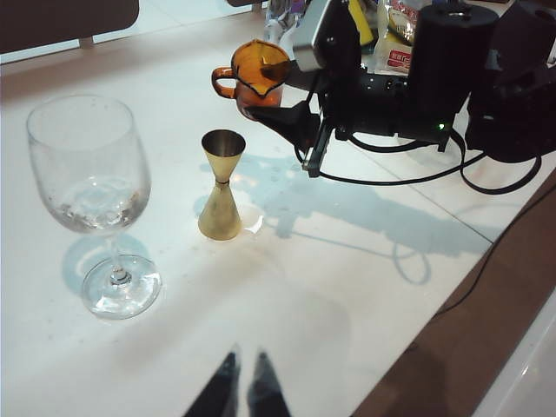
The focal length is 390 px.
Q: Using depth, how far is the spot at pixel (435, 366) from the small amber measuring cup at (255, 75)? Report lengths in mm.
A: 1140 millimetres.
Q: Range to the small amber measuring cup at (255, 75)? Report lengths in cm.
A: 39.2 centimetres.
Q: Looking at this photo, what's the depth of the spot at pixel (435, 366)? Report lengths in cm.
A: 121.7 centimetres.
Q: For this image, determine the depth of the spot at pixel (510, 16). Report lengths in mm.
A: 709 millimetres.
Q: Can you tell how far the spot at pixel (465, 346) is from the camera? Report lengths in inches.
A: 50.4 inches.
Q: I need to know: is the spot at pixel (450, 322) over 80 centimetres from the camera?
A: Yes.
